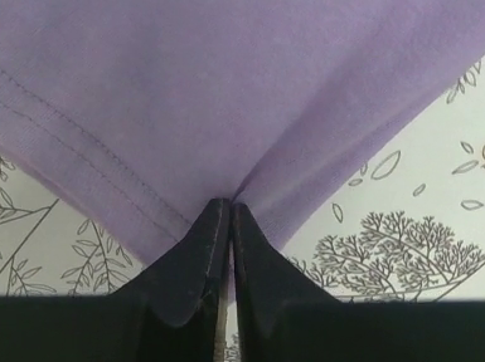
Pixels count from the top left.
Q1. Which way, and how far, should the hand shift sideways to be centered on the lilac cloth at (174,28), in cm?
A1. It's 1.4cm to the left.

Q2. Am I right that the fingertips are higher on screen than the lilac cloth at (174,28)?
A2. No.

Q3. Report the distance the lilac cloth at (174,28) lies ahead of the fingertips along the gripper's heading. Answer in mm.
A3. About 25mm along the axis.

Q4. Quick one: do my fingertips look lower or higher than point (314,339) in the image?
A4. The fingertips are higher in the image.

